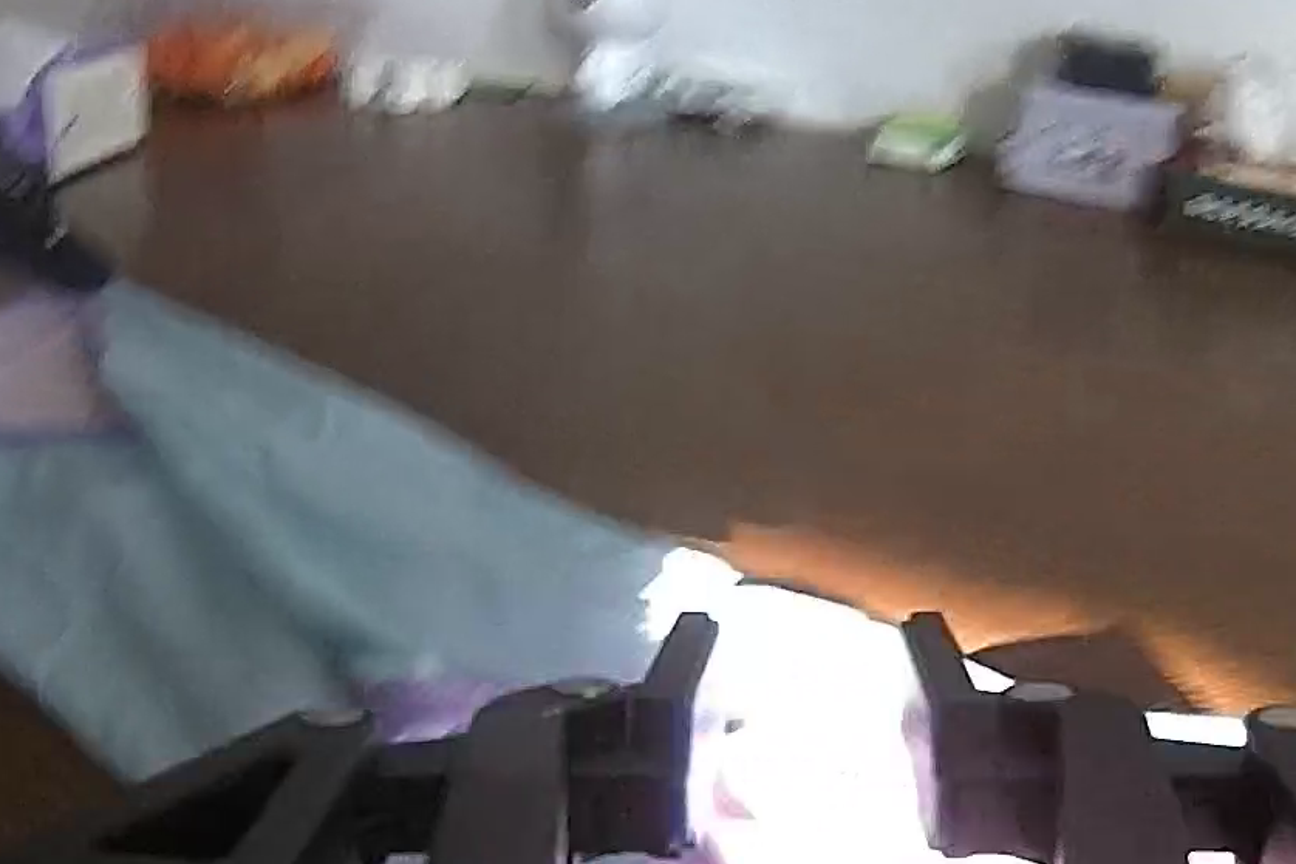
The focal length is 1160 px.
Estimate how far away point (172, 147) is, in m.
0.674
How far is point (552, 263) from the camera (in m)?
0.498
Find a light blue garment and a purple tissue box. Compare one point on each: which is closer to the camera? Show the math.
Light blue garment: at (229, 543), depth: about 28.4 cm
Purple tissue box: at (1080, 146), depth: about 65.2 cm
Compare the depths: 28.4 < 65.2
Answer: light blue garment
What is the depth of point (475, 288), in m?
0.467
